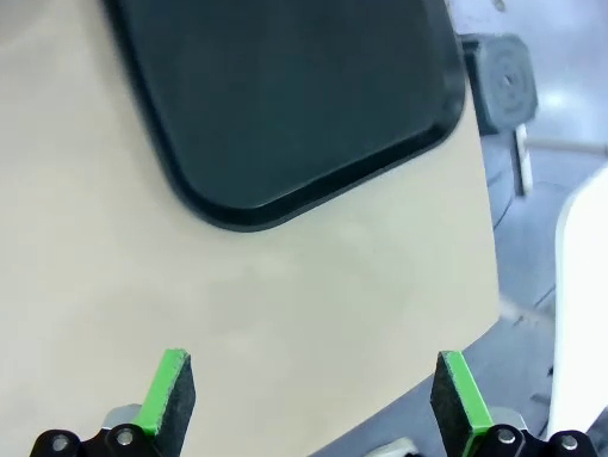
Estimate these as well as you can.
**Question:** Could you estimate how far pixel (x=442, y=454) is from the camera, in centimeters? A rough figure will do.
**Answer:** 192 centimeters

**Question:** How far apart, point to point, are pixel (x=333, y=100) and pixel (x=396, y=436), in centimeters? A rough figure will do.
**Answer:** 176 centimeters

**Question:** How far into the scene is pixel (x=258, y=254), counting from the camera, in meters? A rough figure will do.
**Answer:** 0.31 meters

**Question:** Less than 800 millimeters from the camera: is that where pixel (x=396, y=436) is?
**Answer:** Nope

